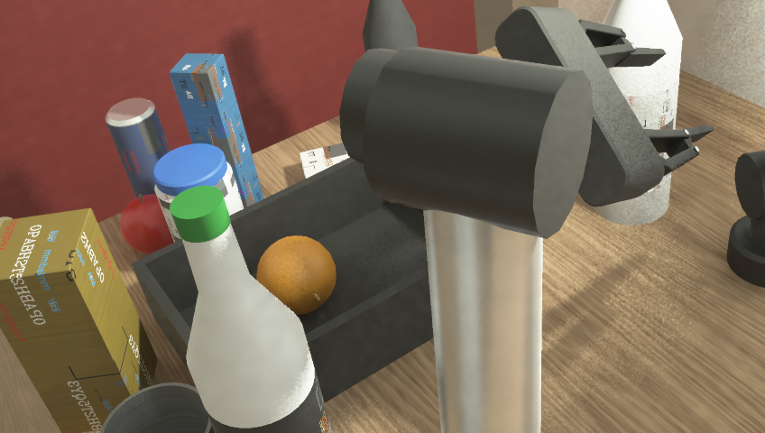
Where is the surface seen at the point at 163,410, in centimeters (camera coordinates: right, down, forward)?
(-16.7, 14.9, 66.8)

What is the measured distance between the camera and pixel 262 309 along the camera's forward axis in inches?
20.60

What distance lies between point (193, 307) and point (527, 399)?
1.682 feet

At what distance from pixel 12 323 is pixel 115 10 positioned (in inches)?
23.02

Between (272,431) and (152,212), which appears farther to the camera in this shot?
(152,212)

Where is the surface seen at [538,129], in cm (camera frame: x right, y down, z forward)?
(5.6, -3.1, 31.5)

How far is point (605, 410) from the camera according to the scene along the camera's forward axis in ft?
2.30

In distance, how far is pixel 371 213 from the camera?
940 millimetres

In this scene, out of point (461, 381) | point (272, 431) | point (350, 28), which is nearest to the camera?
point (461, 381)

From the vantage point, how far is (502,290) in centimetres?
37.4

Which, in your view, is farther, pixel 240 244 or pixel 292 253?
pixel 240 244

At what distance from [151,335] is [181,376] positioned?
0.231 feet

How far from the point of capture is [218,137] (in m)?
0.88

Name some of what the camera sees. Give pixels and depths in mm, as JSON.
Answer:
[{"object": "can", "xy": [138, 141], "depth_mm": 918}]

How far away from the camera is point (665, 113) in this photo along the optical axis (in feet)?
2.61

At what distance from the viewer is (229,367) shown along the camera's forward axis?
1.711ft

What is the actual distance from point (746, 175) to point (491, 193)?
1.630 ft

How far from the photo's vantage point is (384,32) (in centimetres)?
94.4
